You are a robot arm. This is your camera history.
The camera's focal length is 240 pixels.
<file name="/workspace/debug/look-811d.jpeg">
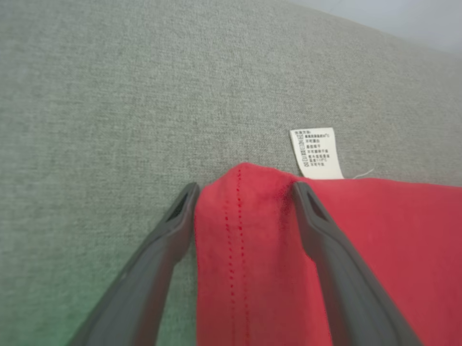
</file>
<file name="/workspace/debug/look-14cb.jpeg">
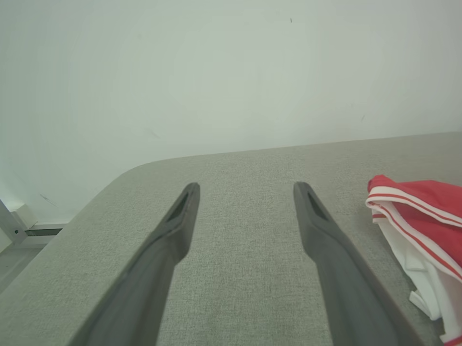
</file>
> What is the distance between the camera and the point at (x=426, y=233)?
Close to 19.6 centimeters.
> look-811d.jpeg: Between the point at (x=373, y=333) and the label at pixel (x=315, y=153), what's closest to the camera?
The point at (x=373, y=333) is closest.
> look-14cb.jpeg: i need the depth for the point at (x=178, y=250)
Roughly 8.5 centimeters.
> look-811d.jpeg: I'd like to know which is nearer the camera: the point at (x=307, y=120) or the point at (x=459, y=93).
The point at (x=307, y=120) is closest.
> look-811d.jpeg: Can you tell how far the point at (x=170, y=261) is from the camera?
About 7.8 centimeters.
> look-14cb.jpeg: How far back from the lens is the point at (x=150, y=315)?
I'd say 6.3 centimeters.
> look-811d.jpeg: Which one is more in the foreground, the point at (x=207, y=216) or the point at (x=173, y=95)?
The point at (x=207, y=216), by the look of it.
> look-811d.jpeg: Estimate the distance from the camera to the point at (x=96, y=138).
It's 10.1 centimeters away.
